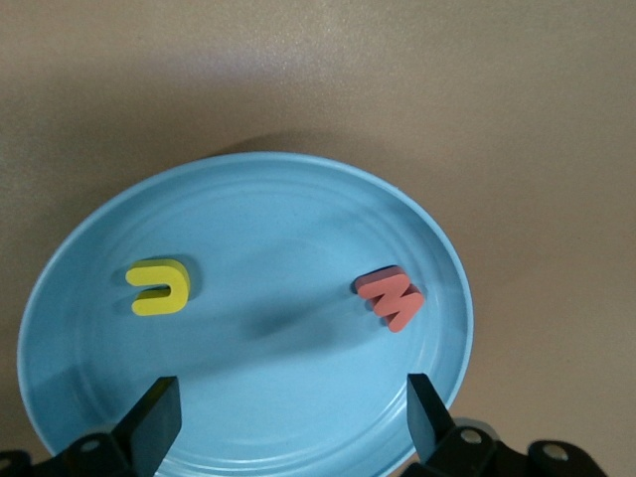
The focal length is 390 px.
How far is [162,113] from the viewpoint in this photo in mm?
151

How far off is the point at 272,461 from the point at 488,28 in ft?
0.798

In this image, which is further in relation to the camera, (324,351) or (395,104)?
(324,351)

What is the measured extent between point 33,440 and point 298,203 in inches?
7.01

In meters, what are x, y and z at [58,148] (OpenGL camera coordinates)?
(-0.102, 0.036, -0.148)

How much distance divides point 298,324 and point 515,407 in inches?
6.51

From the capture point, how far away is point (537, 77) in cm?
17.5

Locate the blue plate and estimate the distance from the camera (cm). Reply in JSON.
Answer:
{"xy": [247, 397], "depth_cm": 20.1}

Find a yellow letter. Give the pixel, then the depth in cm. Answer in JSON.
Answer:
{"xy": [181, 286], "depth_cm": 16.5}

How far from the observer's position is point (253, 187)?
160mm

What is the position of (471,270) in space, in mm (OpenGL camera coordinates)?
(81, -17, -205)

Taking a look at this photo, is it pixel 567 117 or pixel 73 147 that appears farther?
pixel 567 117

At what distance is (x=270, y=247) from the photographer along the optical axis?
0.573 ft

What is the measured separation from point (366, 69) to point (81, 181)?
4.92 inches

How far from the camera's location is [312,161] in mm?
142

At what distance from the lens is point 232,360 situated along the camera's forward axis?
0.629ft

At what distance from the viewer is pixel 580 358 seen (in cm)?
24.5

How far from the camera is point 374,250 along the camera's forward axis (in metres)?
0.183

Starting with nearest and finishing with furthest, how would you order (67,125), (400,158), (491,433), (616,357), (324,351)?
1. (491,433)
2. (67,125)
3. (400,158)
4. (324,351)
5. (616,357)
